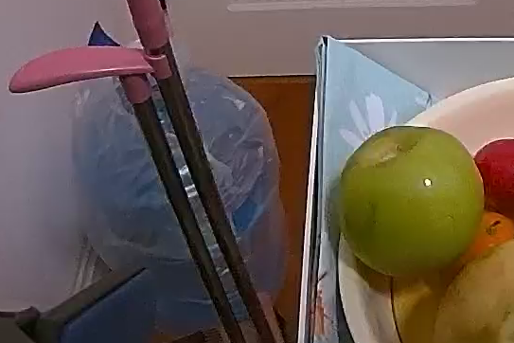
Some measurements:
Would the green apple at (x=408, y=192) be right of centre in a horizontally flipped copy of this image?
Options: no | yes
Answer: no
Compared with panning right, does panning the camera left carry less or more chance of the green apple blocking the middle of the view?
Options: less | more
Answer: less
